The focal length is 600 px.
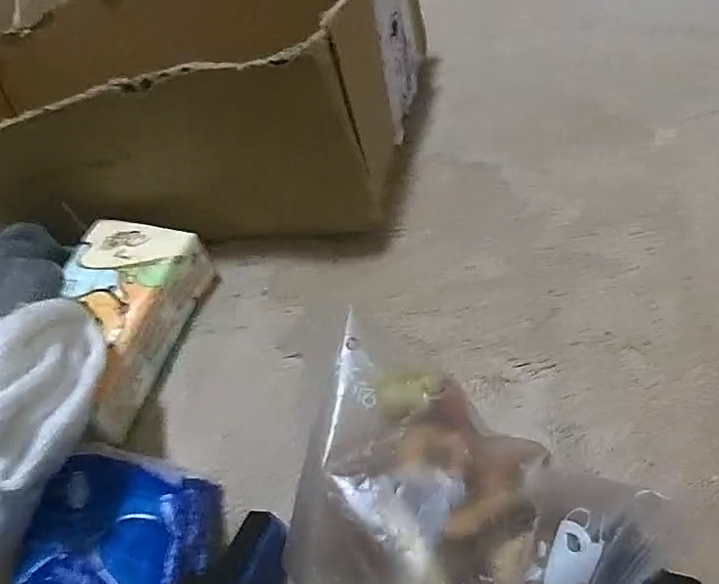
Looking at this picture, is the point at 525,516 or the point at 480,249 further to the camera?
the point at 480,249

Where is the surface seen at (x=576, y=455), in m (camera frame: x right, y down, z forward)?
(0.052, 0.039, 0.134)

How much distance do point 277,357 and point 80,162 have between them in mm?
90

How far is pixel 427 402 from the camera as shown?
10.9 cm

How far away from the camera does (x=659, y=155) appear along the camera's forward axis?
0.625ft

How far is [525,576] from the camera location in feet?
0.281

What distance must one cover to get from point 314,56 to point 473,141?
0.092 metres

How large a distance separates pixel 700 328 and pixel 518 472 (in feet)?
0.277

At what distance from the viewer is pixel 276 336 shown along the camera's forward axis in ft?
0.579

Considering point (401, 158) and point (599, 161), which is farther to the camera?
point (401, 158)

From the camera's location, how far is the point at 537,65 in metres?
0.243

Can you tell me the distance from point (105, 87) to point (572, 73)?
0.598 feet

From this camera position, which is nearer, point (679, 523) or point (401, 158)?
point (679, 523)

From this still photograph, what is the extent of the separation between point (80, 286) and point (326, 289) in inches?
3.04

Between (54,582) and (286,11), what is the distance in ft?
0.764

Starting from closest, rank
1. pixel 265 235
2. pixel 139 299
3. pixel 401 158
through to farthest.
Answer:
pixel 139 299 → pixel 265 235 → pixel 401 158

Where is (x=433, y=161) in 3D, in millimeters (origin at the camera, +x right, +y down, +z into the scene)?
(26, -47, 212)

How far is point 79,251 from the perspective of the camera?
18.5 cm

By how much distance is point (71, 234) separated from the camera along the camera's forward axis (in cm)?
21.0

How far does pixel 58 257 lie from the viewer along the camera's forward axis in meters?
0.186

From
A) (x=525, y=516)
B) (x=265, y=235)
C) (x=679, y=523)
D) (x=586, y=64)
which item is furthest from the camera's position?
(x=586, y=64)

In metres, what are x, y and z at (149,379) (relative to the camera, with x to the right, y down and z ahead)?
(-0.063, 0.024, 0.171)

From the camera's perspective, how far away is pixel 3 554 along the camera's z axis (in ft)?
0.435
